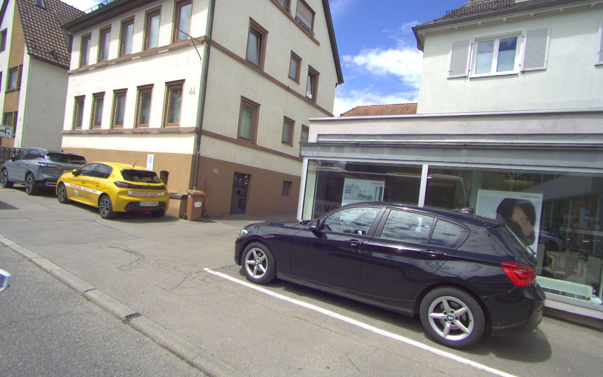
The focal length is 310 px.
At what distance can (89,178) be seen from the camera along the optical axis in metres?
8.81

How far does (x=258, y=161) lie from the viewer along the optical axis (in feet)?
41.7

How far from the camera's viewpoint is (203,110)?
10.1 m

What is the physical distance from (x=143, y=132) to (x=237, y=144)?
3.55 metres

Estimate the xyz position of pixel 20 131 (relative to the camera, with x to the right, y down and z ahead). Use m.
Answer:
(-17.11, -3.83, 18.77)

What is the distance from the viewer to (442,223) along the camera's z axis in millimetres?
3559

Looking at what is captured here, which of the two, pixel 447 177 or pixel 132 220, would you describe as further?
pixel 447 177

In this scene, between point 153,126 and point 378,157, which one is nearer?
point 378,157

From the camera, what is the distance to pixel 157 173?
11.0 metres

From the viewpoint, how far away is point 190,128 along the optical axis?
10.1 meters

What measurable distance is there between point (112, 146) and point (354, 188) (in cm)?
1108

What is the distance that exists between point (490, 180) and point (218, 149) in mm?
8770

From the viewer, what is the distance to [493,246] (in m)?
3.27

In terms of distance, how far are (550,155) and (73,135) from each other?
59.4ft

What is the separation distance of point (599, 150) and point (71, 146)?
1865 cm

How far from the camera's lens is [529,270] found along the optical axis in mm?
3205

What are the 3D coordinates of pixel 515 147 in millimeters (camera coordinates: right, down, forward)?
(3278, -736, 4783)

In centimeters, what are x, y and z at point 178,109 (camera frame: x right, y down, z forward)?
(-448, -305, 1117)

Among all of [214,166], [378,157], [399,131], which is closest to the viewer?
[378,157]

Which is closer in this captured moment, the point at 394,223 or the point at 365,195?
the point at 394,223

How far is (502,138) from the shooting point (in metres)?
5.54

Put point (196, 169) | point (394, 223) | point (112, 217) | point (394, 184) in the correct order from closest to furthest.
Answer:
1. point (394, 223)
2. point (112, 217)
3. point (196, 169)
4. point (394, 184)

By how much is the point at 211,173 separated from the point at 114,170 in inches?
117
